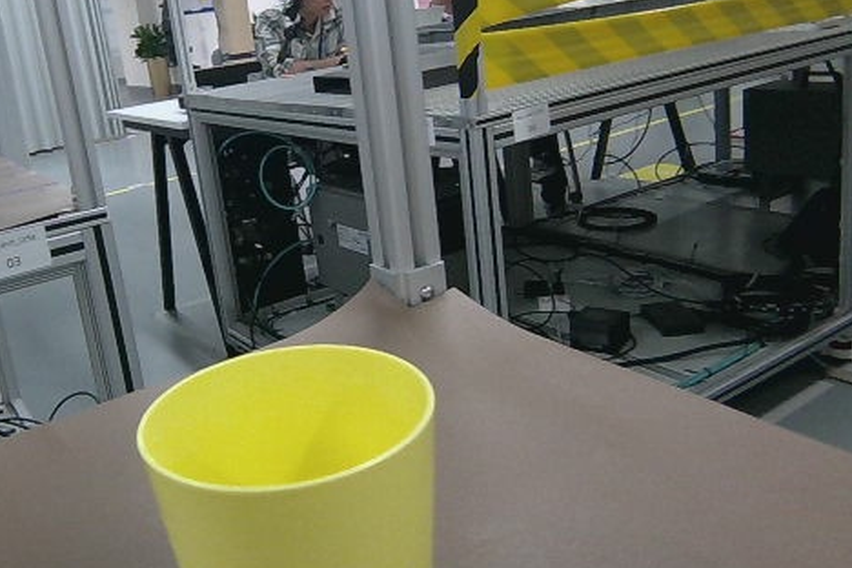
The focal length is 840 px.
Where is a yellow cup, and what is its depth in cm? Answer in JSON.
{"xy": [290, 456], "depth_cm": 25.9}
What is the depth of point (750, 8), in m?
1.69
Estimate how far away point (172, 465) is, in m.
0.23
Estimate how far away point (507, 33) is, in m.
1.37
